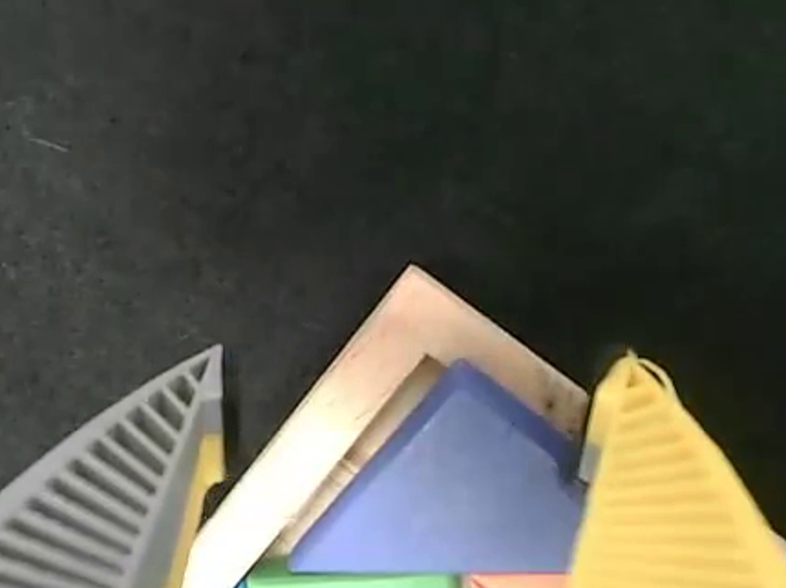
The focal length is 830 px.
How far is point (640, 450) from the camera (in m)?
0.103
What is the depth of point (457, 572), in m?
0.128
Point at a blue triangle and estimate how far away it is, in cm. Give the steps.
Location: (467, 492)
Edge pixels: (435, 386), (435, 572)
Size in the image = 572 − 386 = 186 px
Real size ≈ 2.9 cm
Distance = focal length × real size ÷ size in the image = 830 × 2.9 ÷ 186 = 12.9 cm
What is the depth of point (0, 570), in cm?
8.4
